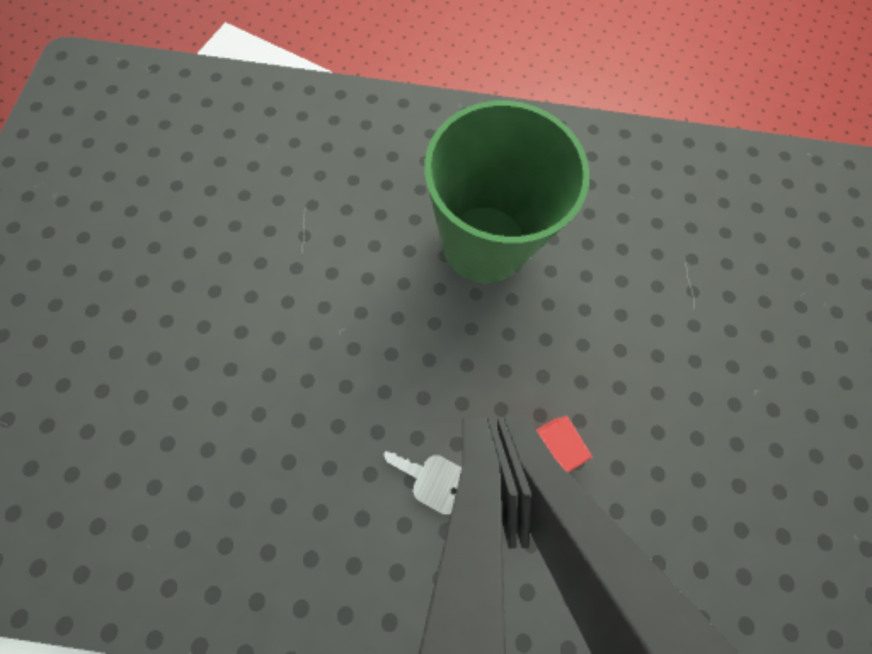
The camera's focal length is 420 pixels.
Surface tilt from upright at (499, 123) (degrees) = 9
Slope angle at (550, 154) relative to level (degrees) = 81
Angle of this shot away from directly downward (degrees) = 16
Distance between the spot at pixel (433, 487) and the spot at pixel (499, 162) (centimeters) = 18
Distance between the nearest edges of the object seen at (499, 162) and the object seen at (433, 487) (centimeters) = 10
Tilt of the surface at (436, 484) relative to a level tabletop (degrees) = 0
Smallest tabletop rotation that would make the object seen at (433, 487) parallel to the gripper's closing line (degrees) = 30
